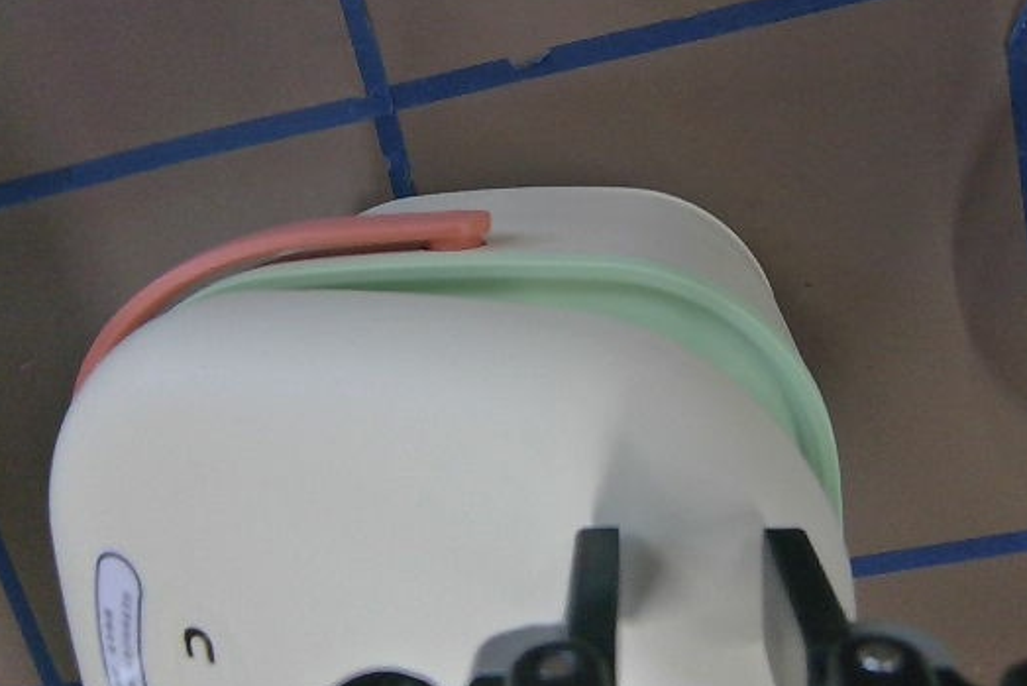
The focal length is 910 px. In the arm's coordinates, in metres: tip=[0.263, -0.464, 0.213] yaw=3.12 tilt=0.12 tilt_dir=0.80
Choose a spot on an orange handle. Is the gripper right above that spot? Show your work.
Orange handle: at (450, 230)
Where the gripper would land: (692, 578)
Gap right in the picture ≈ -0.060 m
Gap up in the picture ≈ 0.053 m
Picture right, in the arm's axes = (cos(yaw), sin(yaw)) = (cos(3.12), sin(3.12)) = (-1.000, 0.022)
Picture up, in the arm's axes = (-sin(yaw), cos(yaw)) = (-0.022, -1.000)
Move = gap right × picture right + gap up × picture up = -0.060 × (-1.000, 0.022) + 0.053 × (-0.022, -1.000) = (0.059, -0.054) m
Goal = tip + move = (0.263, -0.464) + (0.059, -0.054) = (0.322, -0.518) m
Distance to move = √(0.059² + (-0.054)²) = 0.080 m
Lined up (within 0.02 m)? 0.080 ≥ 0.02, so no
